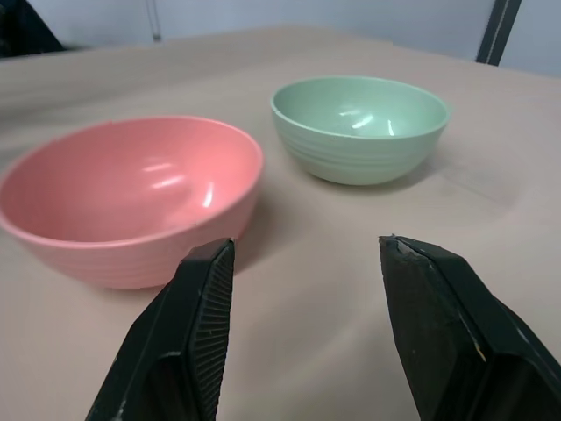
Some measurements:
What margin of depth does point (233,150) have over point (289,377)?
3.3 inches.

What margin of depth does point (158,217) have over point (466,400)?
6.3 inches.

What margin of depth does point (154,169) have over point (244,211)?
2.6 inches.

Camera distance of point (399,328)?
3.4 inches.

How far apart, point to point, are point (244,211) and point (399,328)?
3.9 inches.

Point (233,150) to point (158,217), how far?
2.5 inches.

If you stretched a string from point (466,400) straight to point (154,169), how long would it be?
8.7 inches.

